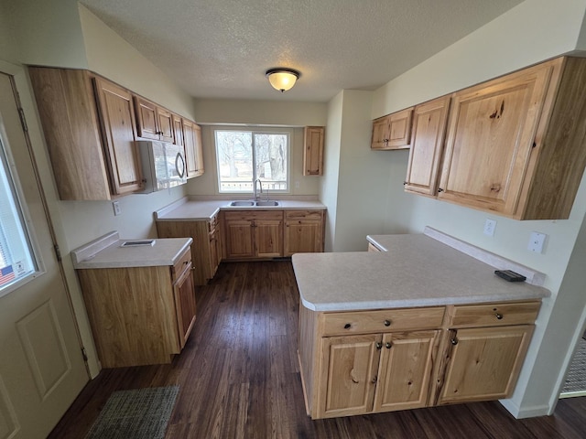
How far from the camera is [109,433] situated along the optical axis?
1.44 metres

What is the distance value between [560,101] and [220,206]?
3535mm

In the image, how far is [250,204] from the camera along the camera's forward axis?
407 cm

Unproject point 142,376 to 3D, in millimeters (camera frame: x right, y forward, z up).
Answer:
(-1176, 1846, -1226)

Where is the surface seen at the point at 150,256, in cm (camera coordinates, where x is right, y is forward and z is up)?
(-108, 179, -28)

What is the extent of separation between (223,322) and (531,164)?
2.67 meters

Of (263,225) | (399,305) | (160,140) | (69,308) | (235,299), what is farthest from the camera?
(263,225)

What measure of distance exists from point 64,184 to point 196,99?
255cm

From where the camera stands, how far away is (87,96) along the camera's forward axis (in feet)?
4.72

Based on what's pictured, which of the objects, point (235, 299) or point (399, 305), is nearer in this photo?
point (399, 305)

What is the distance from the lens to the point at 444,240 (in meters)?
2.14

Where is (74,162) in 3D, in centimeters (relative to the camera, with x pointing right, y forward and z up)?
(-140, 151, 37)

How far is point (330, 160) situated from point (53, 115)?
289 centimetres

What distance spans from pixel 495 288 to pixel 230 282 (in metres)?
2.85

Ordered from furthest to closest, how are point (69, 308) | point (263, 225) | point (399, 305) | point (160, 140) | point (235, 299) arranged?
point (263, 225), point (235, 299), point (160, 140), point (69, 308), point (399, 305)

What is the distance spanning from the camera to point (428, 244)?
83.1 inches

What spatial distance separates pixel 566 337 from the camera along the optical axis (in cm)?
144

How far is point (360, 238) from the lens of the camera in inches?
132

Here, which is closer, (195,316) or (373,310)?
(373,310)

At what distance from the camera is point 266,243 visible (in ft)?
12.5

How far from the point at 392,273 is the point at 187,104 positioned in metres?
3.29

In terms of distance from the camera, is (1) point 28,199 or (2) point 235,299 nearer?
(1) point 28,199

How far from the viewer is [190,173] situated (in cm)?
322
